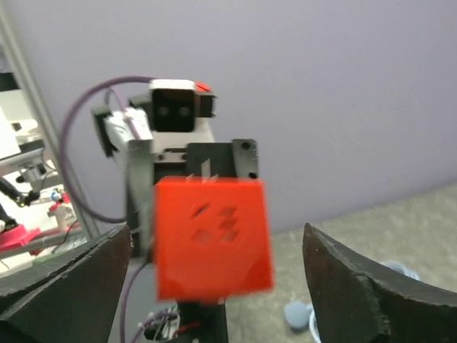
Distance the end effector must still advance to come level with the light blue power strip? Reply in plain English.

About 8.3 centimeters.

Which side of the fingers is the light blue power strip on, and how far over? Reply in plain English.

Should be 11.3 centimeters to the right.

